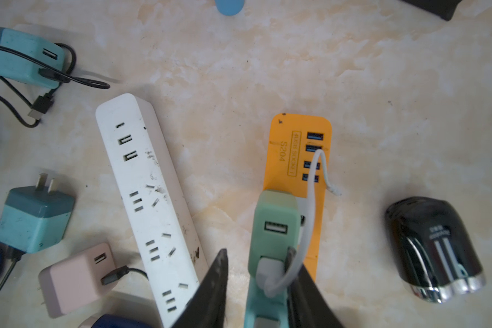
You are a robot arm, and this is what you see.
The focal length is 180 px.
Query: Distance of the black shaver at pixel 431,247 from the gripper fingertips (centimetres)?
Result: 14.1 cm.
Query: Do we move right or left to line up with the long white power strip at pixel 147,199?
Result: Left.
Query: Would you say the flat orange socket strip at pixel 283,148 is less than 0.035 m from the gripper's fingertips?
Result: No.
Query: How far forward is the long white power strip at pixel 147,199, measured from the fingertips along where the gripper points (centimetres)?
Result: 6.2 cm.
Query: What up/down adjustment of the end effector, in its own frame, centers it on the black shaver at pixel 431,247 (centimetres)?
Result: Down: 3.1 cm.
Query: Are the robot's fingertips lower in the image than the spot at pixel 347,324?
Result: No.
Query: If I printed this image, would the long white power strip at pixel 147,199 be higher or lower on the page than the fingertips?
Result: Higher.
